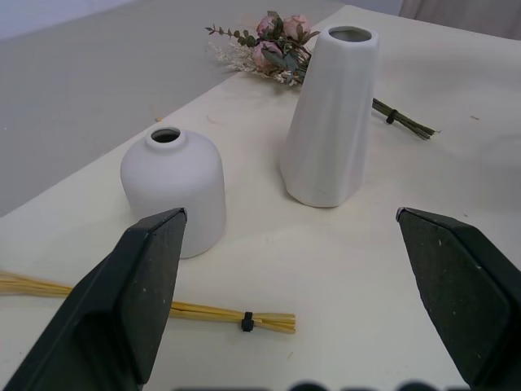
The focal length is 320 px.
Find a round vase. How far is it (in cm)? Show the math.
Position in the image: (174, 189)
Endpoints: (128, 202), (224, 182)
Size in pixels = √((224 - 128)² + (202 - 182)²) = 98 px
Actual size ≈ 6.6 cm
Depth = focal length × actual size / size in pixels = 320 × 6.6 / 98 = 21.6 cm
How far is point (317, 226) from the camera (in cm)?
27.7
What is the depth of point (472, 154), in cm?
35.5
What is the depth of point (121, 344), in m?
0.06
